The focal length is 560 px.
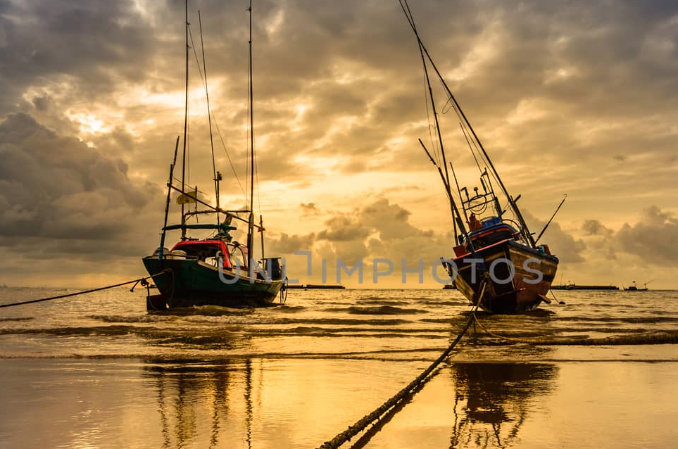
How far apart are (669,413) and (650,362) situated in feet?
16.7

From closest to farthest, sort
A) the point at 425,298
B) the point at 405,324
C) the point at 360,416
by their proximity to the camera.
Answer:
the point at 360,416, the point at 405,324, the point at 425,298

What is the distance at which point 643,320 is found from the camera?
26335 mm

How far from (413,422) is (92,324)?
71.4 ft

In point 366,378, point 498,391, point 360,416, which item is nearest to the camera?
point 360,416

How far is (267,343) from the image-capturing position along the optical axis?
1610cm

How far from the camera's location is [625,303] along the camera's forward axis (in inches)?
2247

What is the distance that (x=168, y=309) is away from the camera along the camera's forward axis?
104 ft

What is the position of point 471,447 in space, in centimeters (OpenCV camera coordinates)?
(111, 188, 448)

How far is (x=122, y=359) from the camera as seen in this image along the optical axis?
1198cm

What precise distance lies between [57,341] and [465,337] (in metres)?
12.0

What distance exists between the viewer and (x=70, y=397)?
23.5 ft

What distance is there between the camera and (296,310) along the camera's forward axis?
37.9 meters

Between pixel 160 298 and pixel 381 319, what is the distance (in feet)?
42.2

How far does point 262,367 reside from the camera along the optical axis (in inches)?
405

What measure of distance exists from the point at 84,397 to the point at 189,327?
15.2m

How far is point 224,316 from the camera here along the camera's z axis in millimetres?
28560

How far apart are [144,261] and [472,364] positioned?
24.5 meters

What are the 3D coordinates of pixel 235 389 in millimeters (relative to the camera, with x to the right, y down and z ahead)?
(-1431, 2328, 7743)

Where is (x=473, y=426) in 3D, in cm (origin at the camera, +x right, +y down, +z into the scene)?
(132, 199, 524)

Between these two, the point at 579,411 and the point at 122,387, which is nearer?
the point at 579,411

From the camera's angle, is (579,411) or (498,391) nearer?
(579,411)

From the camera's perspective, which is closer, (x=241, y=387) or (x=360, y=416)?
(x=360, y=416)
